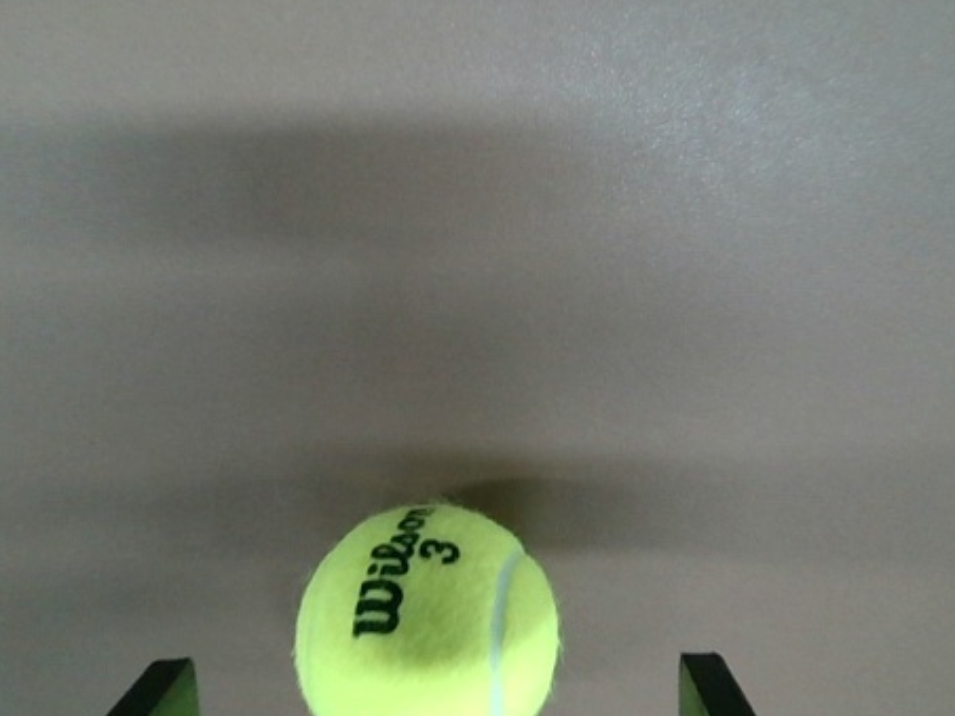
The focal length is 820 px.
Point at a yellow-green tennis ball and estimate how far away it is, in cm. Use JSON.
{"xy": [427, 641], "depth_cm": 18.7}
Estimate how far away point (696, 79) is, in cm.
20.6
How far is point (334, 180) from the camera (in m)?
0.215
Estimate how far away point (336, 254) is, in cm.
22.0
